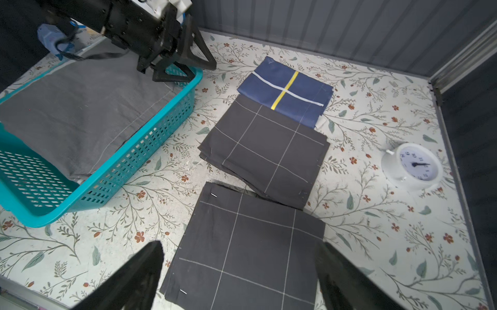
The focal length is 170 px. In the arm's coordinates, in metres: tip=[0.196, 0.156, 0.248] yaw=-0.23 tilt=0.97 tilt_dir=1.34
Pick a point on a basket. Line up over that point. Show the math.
Basket: at (38, 194)
Spot straight below the gripper: (241, 254)
Offset right in the picture ≈ -0.318 m
Offset up in the picture ≈ 0.073 m
Picture right, in the arm's axes = (cos(yaw), sin(yaw)) = (cos(-0.23), sin(-0.23)) = (0.974, -0.228)
Picture up, in the arm's axes = (-sin(yaw), cos(yaw)) = (0.228, 0.974)
Move = offset right × picture right + offset up × picture up = -0.318 × (0.974, -0.228) + 0.073 × (0.228, 0.974) = (-0.293, 0.144) m
Goal = tip + move = (0.196, 0.156) + (-0.293, 0.144) = (-0.097, 0.300) m
Length of the move = √((-0.293)² + 0.144²) = 0.326 m
Lined up to begin with (within 0.02 m)? 0.326 ≥ 0.02, so no
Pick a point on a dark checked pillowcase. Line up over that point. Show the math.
Dark checked pillowcase: at (257, 145)
Spot straight below the gripper: (241, 254)
Offset right in the picture ≈ 0.033 m
Offset up in the picture ≈ 0.194 m
Picture right, in the arm's axes = (cos(yaw), sin(yaw)) = (cos(-0.23), sin(-0.23)) = (0.974, -0.228)
Picture up, in the arm's axes = (-sin(yaw), cos(yaw)) = (0.228, 0.974)
Move = offset right × picture right + offset up × picture up = 0.033 × (0.974, -0.228) + 0.194 × (0.228, 0.974) = (0.076, 0.181) m
Goal = tip + move = (0.196, 0.156) + (0.076, 0.181) = (0.272, 0.337) m
Length of the move = √(0.076² + 0.181²) = 0.196 m
Lined up to begin with (within 0.02 m)? 0.196 ≥ 0.02, so no
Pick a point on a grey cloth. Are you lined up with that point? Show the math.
Grey cloth: at (75, 115)
Spot straight below the gripper: (241, 254)
Offset right in the picture ≈ -0.315 m
Offset up in the picture ≈ 0.211 m
Picture right, in the arm's axes = (cos(yaw), sin(yaw)) = (cos(-0.23), sin(-0.23)) = (0.974, -0.228)
Picture up, in the arm's axes = (-sin(yaw), cos(yaw)) = (0.228, 0.974)
Move = offset right × picture right + offset up × picture up = -0.315 × (0.974, -0.228) + 0.211 × (0.228, 0.974) = (-0.259, 0.277) m
Goal = tip + move = (0.196, 0.156) + (-0.259, 0.277) = (-0.063, 0.433) m
Length of the move = √((-0.259)² + 0.277²) = 0.379 m
Lined up (within 0.02 m)? 0.379 ≥ 0.02, so no
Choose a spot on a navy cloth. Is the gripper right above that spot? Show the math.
Navy cloth: at (302, 111)
Spot straight below the gripper: (241, 254)
Offset right in the picture ≈ 0.142 m
Offset up in the picture ≈ 0.280 m
Picture right, in the arm's axes = (cos(yaw), sin(yaw)) = (cos(-0.23), sin(-0.23)) = (0.974, -0.228)
Picture up, in the arm's axes = (-sin(yaw), cos(yaw)) = (0.228, 0.974)
Move = offset right × picture right + offset up × picture up = 0.142 × (0.974, -0.228) + 0.280 × (0.228, 0.974) = (0.202, 0.240) m
Goal = tip + move = (0.196, 0.156) + (0.202, 0.240) = (0.398, 0.396) m
Length of the move = √(0.202² + 0.240²) = 0.314 m
Lined up (within 0.02 m)? 0.314 ≥ 0.02, so no
